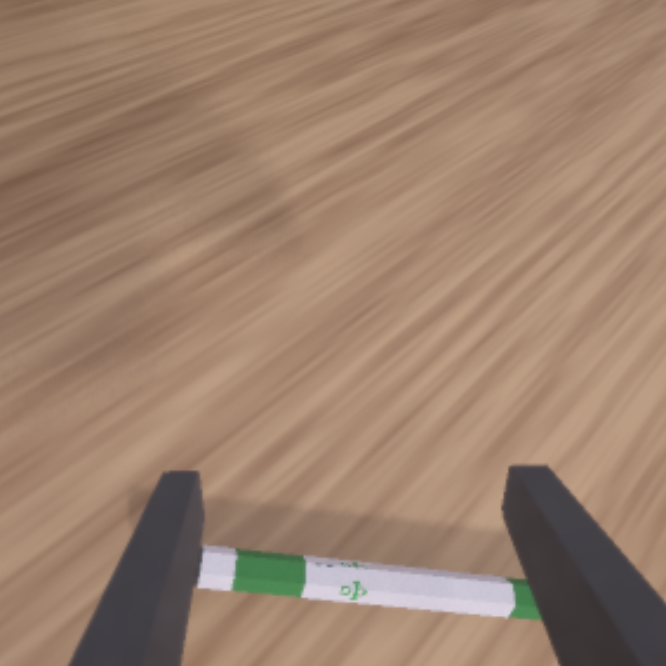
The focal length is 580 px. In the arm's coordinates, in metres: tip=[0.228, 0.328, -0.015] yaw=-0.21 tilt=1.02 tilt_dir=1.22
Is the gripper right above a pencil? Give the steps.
Pencil: at (363, 582)
Where the gripper would land, going straight down: (299, 544)
Gap right in the picture ≈ 0.014 m
Gap up in the picture ≈ -0.010 m
Picture right, in the arm's axes = (cos(yaw), sin(yaw)) = (cos(-0.21), sin(-0.21)) = (0.978, -0.208)
Picture up, in the arm's axes = (-sin(yaw), cos(yaw)) = (0.208, 0.978)
Move = gap right * picture right + gap up * picture up = 0.014 * (0.978, -0.208) + (-0.010) * (0.208, 0.978) = (0.012, -0.013) m
Target = tip + move = (0.228, 0.328) + (0.012, -0.013) = (0.240, 0.315) m
Length of the move = sqrt(0.012^2 + (-0.013)^2) = 0.018 m
Lined up (within 0.02 m)? 0.018 < 0.02, so yes
